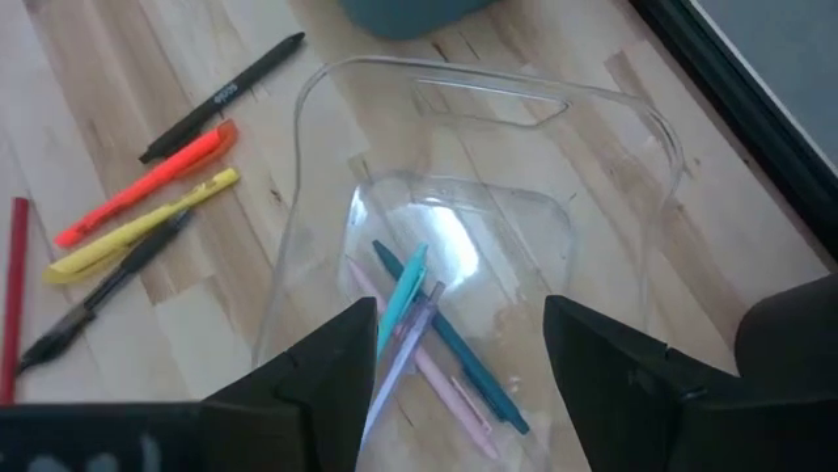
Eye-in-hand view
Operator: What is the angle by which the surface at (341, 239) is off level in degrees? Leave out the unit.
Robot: 0
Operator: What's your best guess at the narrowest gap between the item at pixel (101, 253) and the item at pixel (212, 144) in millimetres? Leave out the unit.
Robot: 10
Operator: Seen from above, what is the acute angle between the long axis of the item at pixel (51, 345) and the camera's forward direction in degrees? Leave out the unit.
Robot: 40
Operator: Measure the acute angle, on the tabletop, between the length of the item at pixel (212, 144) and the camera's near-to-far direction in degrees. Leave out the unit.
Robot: 51
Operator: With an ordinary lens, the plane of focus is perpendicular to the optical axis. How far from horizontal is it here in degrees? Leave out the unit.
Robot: 13
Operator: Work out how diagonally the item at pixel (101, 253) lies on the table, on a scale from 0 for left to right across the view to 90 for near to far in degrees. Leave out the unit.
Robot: 32
